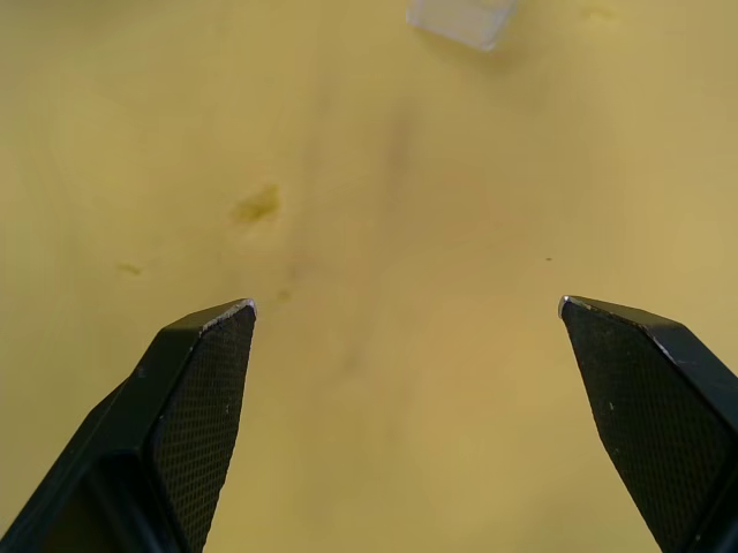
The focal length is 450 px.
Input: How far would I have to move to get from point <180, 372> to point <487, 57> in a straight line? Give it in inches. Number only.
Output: 6.4
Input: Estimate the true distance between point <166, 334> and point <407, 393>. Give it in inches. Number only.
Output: 3.8
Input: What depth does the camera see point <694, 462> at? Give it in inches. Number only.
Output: 2.4
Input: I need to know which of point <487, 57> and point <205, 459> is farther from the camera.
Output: point <487, 57>
